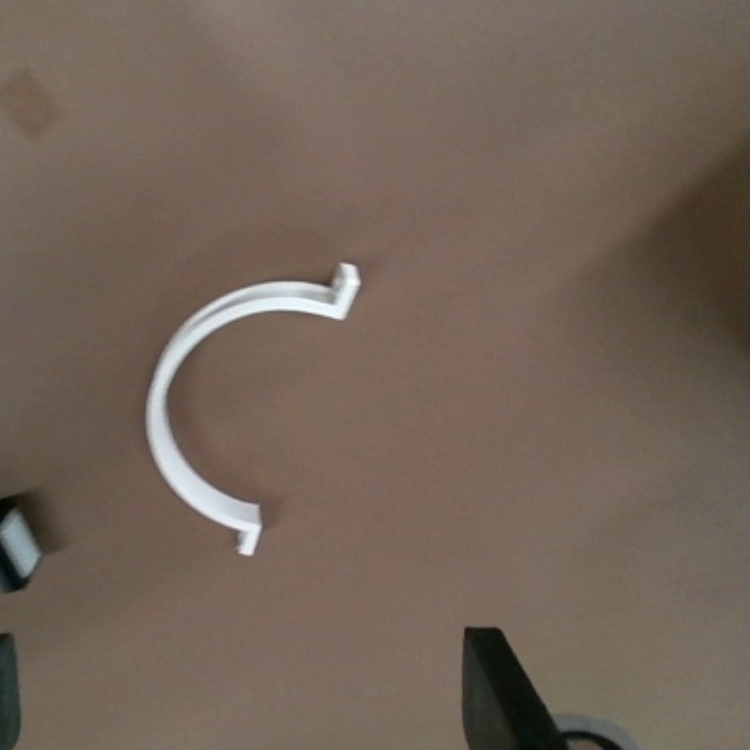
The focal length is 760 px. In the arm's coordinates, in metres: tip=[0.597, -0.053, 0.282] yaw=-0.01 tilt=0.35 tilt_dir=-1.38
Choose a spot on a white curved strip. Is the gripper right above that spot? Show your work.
White curved strip: pixel (331, 302)
Where the gripper would land: (232, 255)
Error right in the picture ≈ 0.055 m
Error up in the picture ≈ -0.025 m
Picture right, in the arm's axes = (cos(yaw), sin(yaw)) = (cos(-0.01), sin(-0.01)) = (1.000, -0.010)
Picture up, in the arm's axes = (-sin(yaw), cos(yaw)) = (0.010, 1.000)
Move = error right × picture right + error up × picture up = 0.055 × (1.000, -0.010) + (-0.025) × (0.010, 1.000) = (0.055, -0.026) m
New position = tip + move = (0.597, -0.053) + (0.055, -0.026) = (0.652, -0.079) m
Length of the move = √(0.055² + (-0.026)²) = 0.061 m
Lined up (within 0.02 m)? 0.061 ≥ 0.02, so no
